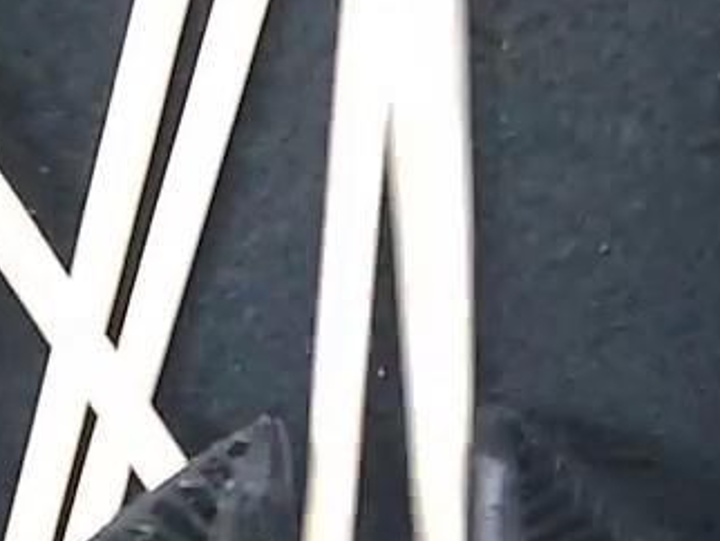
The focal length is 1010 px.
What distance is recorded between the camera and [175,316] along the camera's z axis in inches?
4.94

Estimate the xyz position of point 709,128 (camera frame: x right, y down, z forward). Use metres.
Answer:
(0.042, -0.017, 0.123)

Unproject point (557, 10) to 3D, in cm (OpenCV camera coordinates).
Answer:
(2.3, -3.1, 12.1)

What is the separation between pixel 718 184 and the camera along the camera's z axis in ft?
0.408

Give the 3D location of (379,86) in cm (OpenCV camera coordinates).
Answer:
(0.2, -2.2, 12.1)

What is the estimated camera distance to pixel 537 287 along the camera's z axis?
0.126 m

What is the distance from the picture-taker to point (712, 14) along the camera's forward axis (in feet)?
0.398

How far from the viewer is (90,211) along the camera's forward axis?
0.400ft

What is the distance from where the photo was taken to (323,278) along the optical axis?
0.408ft

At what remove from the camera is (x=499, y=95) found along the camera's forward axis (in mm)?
123

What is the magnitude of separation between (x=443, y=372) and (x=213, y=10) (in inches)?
2.01

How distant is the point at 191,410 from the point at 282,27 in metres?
0.048

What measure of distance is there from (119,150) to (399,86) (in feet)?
0.111

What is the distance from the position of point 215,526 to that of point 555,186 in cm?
5.7

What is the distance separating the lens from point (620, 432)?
0.129 metres

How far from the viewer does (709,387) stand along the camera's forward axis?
0.128m

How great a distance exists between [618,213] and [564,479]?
0.034m
